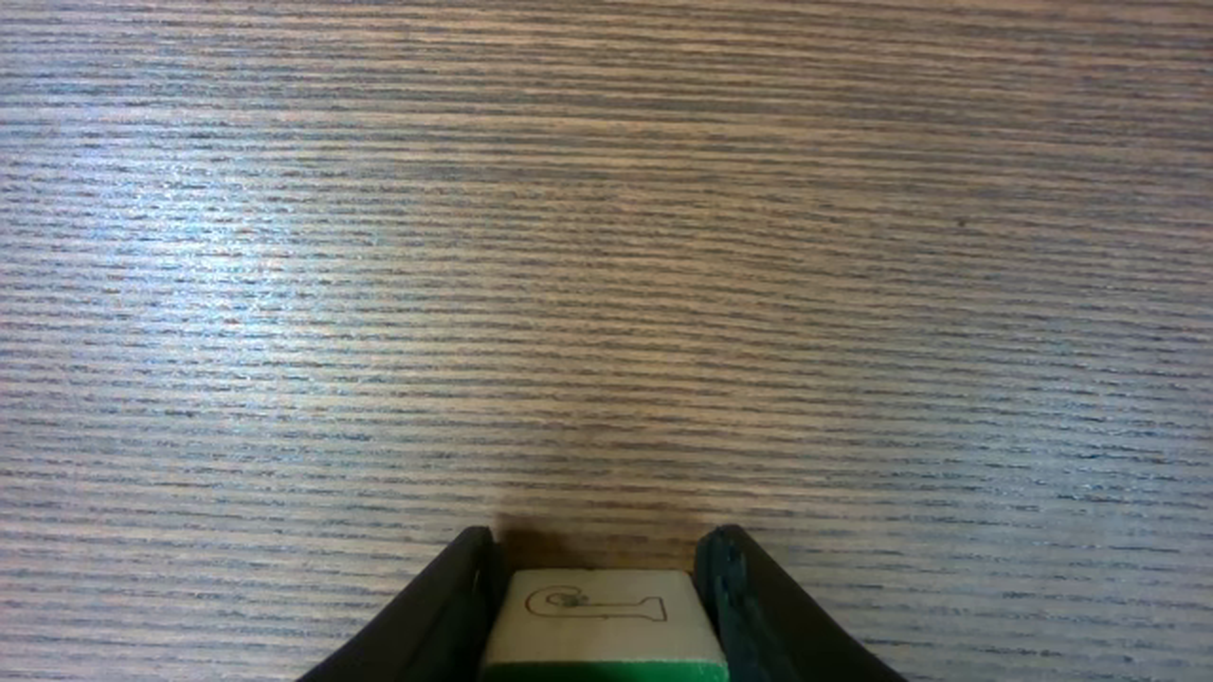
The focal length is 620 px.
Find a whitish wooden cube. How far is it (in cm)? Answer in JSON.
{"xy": [613, 626], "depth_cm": 7.9}
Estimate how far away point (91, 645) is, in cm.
10.2
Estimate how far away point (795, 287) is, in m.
0.10
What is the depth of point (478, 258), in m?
0.10
